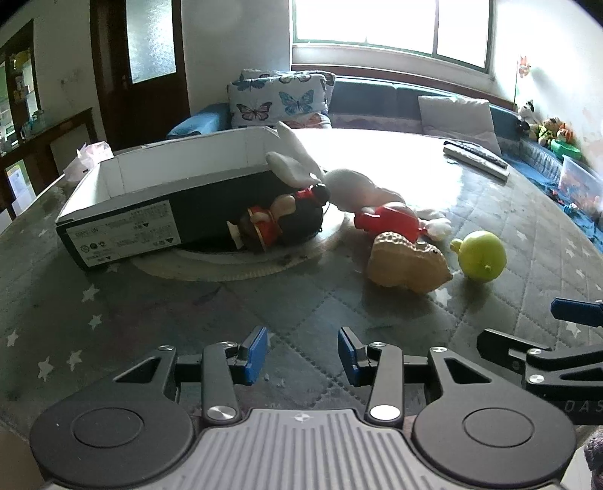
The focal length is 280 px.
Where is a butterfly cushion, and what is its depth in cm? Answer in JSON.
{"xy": [279, 100], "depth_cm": 143.8}
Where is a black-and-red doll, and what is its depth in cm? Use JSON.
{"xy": [290, 221], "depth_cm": 25.1}
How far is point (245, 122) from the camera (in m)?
1.50
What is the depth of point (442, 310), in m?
0.22
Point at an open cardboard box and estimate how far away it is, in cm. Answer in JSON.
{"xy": [124, 222], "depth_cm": 22.8}
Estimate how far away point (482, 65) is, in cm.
191.8
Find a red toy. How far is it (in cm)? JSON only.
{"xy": [392, 219], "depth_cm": 24.0}
